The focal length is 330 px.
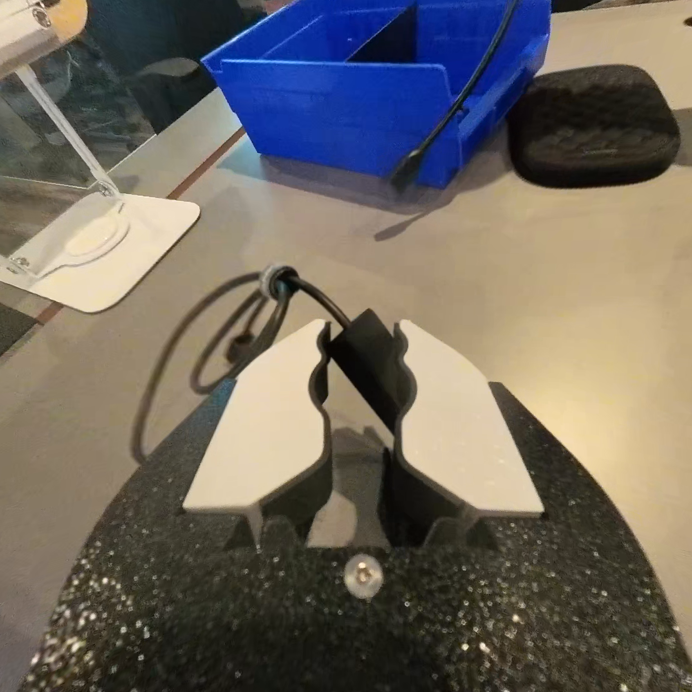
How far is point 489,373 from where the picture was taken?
0.678 feet

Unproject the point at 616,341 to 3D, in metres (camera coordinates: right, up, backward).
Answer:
(0.169, 0.002, -0.198)

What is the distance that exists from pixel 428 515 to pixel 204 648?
0.148 feet

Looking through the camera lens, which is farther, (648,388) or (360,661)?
(648,388)

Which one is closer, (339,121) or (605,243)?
(605,243)

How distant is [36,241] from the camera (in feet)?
1.401

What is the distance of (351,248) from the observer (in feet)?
0.985

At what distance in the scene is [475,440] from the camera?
7.5 cm

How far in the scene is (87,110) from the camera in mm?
2581

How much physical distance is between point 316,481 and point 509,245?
0.846 ft

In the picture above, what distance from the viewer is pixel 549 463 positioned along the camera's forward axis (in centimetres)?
7.0

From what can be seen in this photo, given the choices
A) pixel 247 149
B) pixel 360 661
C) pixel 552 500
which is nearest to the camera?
pixel 360 661

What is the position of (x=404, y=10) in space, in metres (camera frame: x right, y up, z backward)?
(0.066, 0.367, -0.359)

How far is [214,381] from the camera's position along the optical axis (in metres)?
0.254

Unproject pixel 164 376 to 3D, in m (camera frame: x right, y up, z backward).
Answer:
(-0.142, -0.025, -0.267)

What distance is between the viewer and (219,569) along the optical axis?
5.1 cm

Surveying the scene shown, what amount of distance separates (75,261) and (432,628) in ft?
1.547

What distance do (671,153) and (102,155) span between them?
10.282ft

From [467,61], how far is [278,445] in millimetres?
493

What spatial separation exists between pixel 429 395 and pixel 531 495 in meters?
0.033

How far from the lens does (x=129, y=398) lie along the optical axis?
26.4 cm

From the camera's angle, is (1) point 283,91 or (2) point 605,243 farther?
(1) point 283,91

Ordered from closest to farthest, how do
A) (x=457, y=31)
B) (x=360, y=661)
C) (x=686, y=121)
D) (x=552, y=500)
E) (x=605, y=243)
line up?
(x=360, y=661) → (x=552, y=500) → (x=605, y=243) → (x=686, y=121) → (x=457, y=31)
